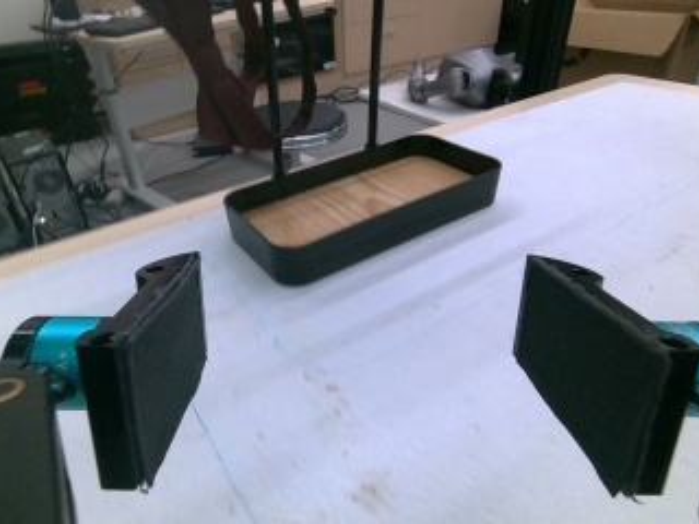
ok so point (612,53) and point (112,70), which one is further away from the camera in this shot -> point (612,53)
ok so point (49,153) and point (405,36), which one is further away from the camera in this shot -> point (405,36)
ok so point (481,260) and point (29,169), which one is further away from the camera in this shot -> point (29,169)
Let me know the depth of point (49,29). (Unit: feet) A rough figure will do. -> about 4 feet
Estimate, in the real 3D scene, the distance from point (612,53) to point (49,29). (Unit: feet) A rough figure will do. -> about 6 feet
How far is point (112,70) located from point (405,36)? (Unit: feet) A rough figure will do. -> about 7 feet
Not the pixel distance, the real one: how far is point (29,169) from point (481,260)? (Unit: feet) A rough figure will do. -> about 5 feet
